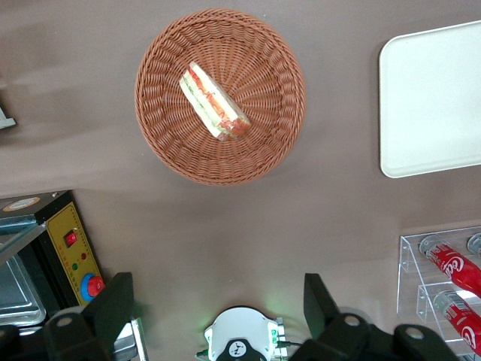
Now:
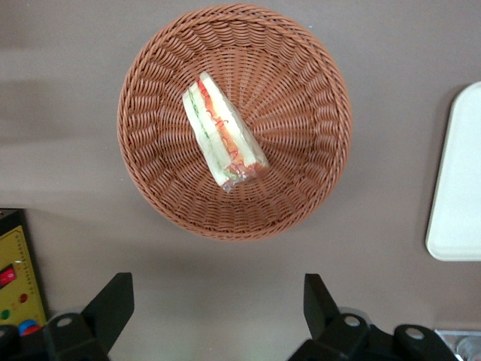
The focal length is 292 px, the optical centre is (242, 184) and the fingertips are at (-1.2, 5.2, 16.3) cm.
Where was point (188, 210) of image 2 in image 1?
[196, 167]
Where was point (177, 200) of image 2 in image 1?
[187, 161]
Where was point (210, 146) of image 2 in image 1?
[204, 112]
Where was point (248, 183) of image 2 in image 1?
[237, 139]
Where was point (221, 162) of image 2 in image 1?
[214, 121]
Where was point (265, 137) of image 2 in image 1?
[244, 103]
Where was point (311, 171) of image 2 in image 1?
[282, 123]
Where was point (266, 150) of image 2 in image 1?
[247, 113]
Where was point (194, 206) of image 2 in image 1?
[200, 164]
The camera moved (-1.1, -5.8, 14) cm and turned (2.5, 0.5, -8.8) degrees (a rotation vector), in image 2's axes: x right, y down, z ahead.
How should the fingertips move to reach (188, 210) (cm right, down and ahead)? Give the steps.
Same point in image 1: (196, 167)
Lens distortion: small
Without the rotation = (196, 167) rotated by (-2.5, -0.5, 8.8) degrees = (196, 173)
Shift in y = 173 − 210 = -37 px
Pixels from centre = 173 − 184 = -11 px
Depth = (focal length × move down − pixels from centre × move ahead) ÷ shift = (292 × (-5.8) − (-11) × 14) ÷ (-37) = (-1693.6 − (-154)) ÷ (-37) = -1539.6 ÷ (-37) = 41.6 cm
Right of the camera = (x − centre x) × depth ÷ focal length = (188 − 242) × 41.6 ÷ 292 = -7.7 cm
Down from the camera = (y − centre y) × depth ÷ focal length = (210 − 184) × 41.6 ÷ 292 = 3.7 cm
Offset = (right, down, depth) − fingertips = (-7.7, 3.7, 41.6) − (-1.2, 5.2, 16.3) = (-6.5, -1.5, 25.3) cm
Between the fingers? no
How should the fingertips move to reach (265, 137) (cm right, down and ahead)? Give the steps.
Same point in image 1: (244, 103)
Lens distortion: small
Without the rotation = (244, 103) rotated by (-2.5, -0.5, 8.8) degrees = (253, 118)
Shift in y = 118 − 137 = -19 px
Pixels from centre = 118 − 184 = -66 px
Depth = (focal length × move down − pixels from centre × move ahead) ÷ shift = (292 × (-5.8) − (-66) × 14) ÷ (-19) = (-1693.6 − (-924)) ÷ (-19) = -769.6 ÷ (-19) = 40.5 cm
Right of the camera = (x − centre x) × depth ÷ focal length = (265 − 242) × 40.5 ÷ 292 = 3.2 cm
Down from the camera = (y − centre y) × depth ÷ focal length = (137 − 184) × 40.5 ÷ 292 = -6.5 cm
Offset = (right, down, depth) − fingertips = (3.2, -6.5, 40.5) − (-1.2, 5.2, 16.3) = (4.4, -11.7, 24.2) cm
Between the fingers? no
